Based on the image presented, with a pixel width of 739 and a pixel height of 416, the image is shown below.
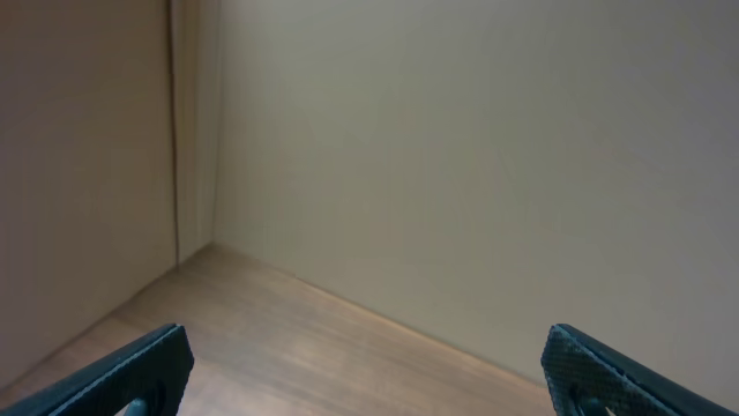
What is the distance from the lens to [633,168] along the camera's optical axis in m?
0.549

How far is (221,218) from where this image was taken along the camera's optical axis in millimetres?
877

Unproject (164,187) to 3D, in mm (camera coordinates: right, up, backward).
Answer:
(-397, 41, -719)

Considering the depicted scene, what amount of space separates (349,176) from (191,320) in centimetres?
41.5

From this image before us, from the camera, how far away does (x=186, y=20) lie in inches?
24.02

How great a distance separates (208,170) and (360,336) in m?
0.478

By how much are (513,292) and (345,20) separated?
0.564 m

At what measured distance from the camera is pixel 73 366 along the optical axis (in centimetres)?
59.4

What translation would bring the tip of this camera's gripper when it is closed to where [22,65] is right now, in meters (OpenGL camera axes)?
(-0.400, 0.199, -0.333)

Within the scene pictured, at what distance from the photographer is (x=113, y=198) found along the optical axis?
24.18 inches

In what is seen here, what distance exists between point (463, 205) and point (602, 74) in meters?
0.281

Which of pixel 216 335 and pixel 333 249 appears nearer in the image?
pixel 216 335

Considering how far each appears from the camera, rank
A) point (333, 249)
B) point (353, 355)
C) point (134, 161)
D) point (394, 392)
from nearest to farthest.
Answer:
point (134, 161)
point (394, 392)
point (353, 355)
point (333, 249)

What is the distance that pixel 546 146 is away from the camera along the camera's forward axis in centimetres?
57.5

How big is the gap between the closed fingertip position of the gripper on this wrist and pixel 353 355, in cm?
69.0

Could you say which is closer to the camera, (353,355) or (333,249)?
(353,355)

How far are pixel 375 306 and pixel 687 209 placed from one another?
581mm

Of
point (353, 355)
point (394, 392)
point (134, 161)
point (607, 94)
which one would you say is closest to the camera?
point (607, 94)

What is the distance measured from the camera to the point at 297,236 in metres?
0.823

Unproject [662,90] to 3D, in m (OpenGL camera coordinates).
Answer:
(0.391, 0.158, -0.497)

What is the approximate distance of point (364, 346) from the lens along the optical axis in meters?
0.762

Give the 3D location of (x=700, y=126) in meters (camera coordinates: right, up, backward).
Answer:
(0.445, 0.111, -0.500)

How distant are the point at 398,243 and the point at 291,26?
0.435m

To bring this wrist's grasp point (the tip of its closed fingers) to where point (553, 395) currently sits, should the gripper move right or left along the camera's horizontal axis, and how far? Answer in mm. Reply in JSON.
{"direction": "right", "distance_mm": 46}

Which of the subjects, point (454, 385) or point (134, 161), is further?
point (454, 385)

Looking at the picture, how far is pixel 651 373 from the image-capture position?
67 millimetres

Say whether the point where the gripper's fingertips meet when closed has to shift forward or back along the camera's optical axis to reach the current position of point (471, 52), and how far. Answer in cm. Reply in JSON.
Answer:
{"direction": "forward", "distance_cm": 45.9}
